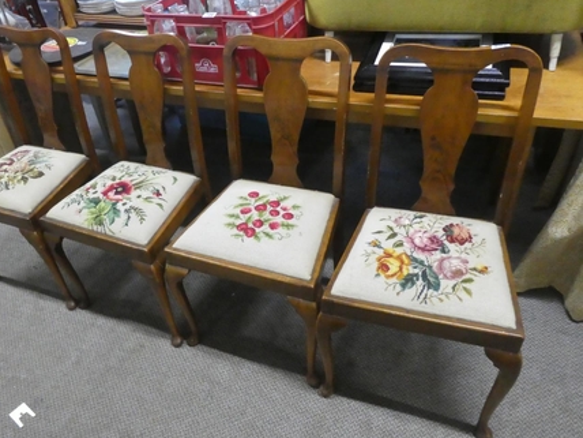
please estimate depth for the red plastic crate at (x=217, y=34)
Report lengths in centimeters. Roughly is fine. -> 190 cm
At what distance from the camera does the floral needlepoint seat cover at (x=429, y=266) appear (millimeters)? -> 1530 mm
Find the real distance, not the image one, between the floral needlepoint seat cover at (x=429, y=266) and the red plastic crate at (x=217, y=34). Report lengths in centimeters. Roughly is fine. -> 97 cm
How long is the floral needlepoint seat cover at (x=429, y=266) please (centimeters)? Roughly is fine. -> 41 cm
